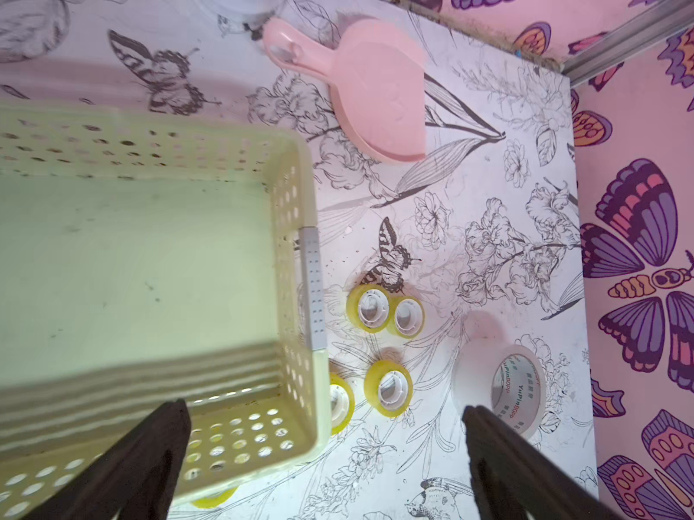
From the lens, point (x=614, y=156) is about 0.468 m away.
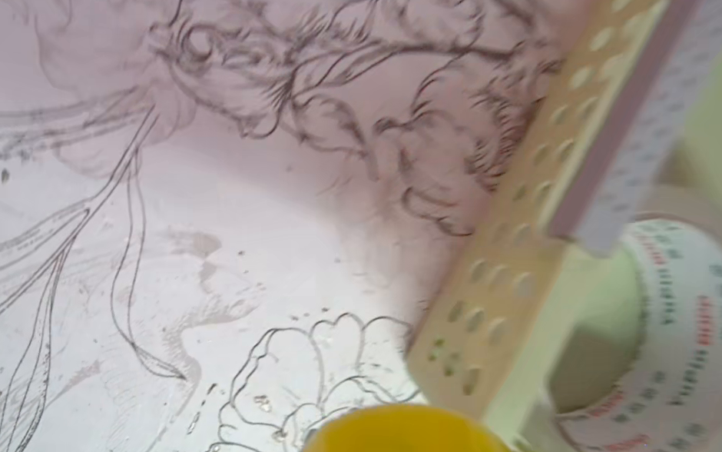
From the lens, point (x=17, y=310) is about 0.169 m away.
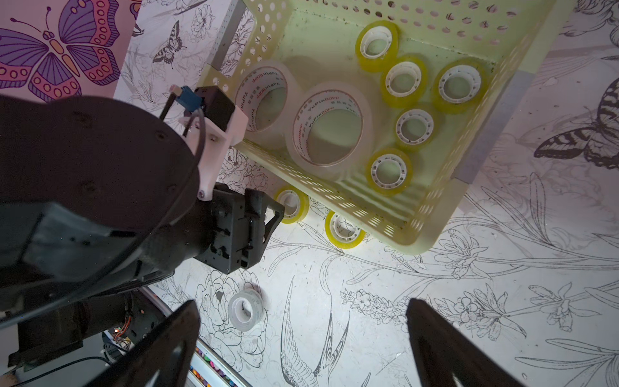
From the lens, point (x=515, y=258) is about 0.206 m away.
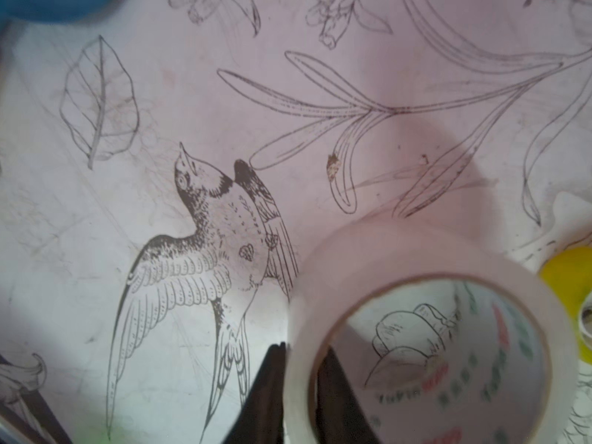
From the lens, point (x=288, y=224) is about 0.115 m away.
